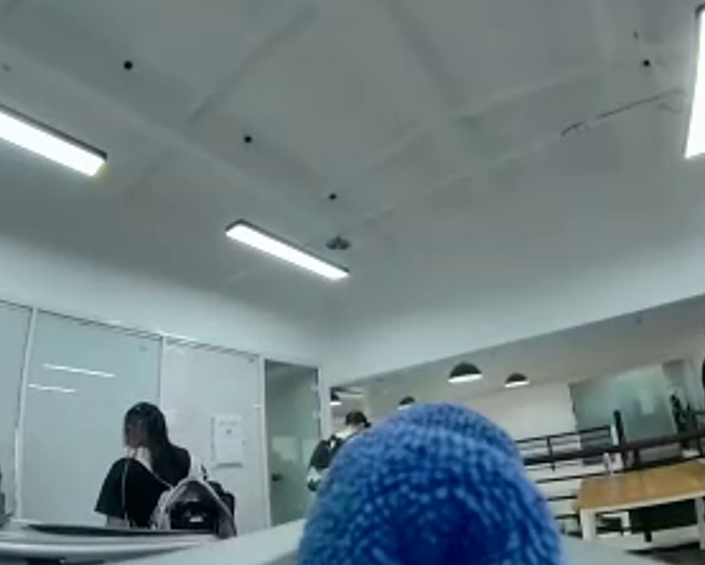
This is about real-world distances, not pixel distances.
The direct distance between the spot at pixel <683, 57> and the spot at pixel <151, 324> works out to 15.3 feet.
The direct distance between the spot at pixel <115, 97> and the spot at pixel <232, 433> works out to 9.5 feet.
The direct distance between the spot at pixel <612, 41> and the spot at pixel <334, 41> works out to 6.2 feet.
Of the spot at pixel <151, 324> and the spot at pixel <115, 97>, the camera is closer to the spot at pixel <115, 97>.
The camera depth at the spot at pixel <683, 57> is 6.4 feet.
